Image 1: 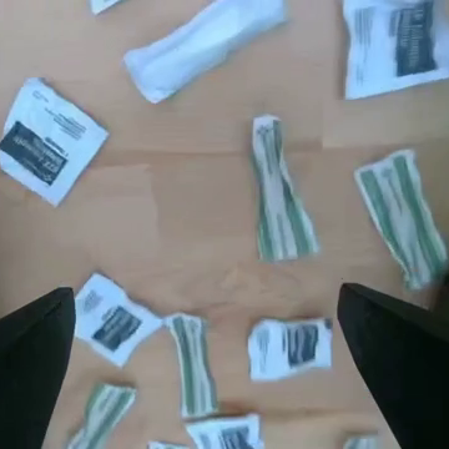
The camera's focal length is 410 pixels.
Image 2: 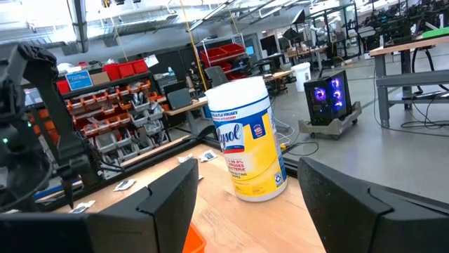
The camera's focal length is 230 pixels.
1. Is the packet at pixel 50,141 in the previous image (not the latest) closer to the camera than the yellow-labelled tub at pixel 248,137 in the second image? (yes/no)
yes
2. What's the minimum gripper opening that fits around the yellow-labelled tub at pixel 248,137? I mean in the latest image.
roughly 10 centimeters
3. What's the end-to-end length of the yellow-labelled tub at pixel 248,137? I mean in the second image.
roughly 22 centimeters
